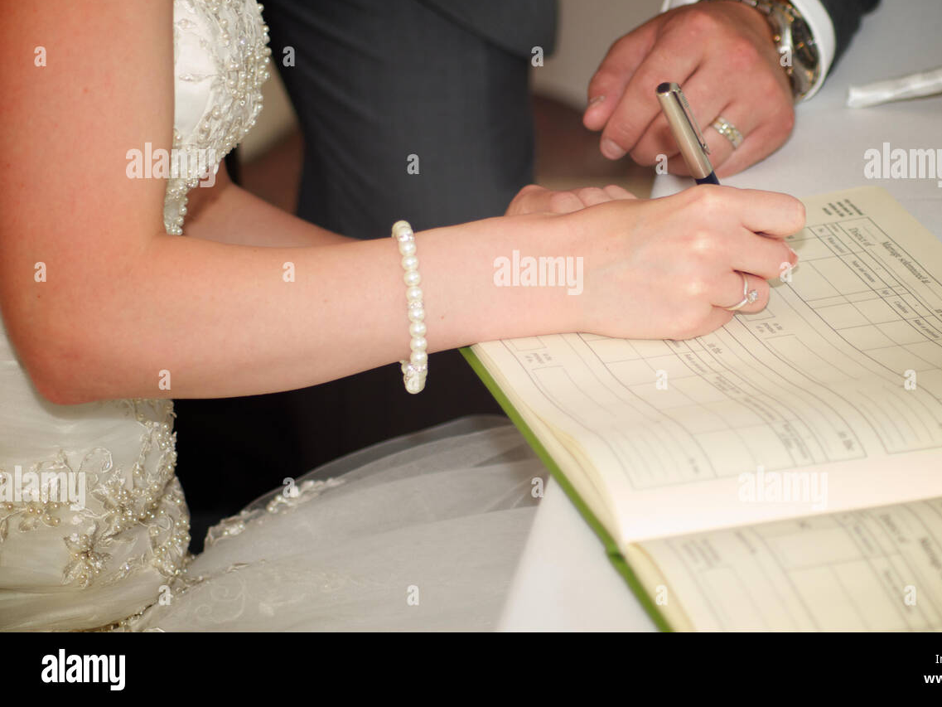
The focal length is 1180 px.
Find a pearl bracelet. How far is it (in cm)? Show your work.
Location: (413, 311)
Edges: (406, 222), (419, 390)
Apparent size = √((419 − 406)² + (390 − 222)²) = 169 px
Actual size ≈ 7.0 cm
Depth = focal length × actual size ÷ apparent size = 1180 × 7.0 ÷ 169 = 48.9 cm
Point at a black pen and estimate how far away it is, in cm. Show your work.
Location: (686, 132)
Edges: (664, 82), (709, 182)
Apparent size = √((709 − 664)² + (182 − 82)²) = 110 px
Actual size ≈ 4.8 cm
Depth = focal length × actual size ÷ apparent size = 1180 × 4.8 ÷ 110 = 51.5 cm
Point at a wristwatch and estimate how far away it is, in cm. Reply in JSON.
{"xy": [783, 35], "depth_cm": 64.4}
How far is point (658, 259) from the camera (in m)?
0.49
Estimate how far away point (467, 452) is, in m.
0.65
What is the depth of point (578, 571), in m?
0.40
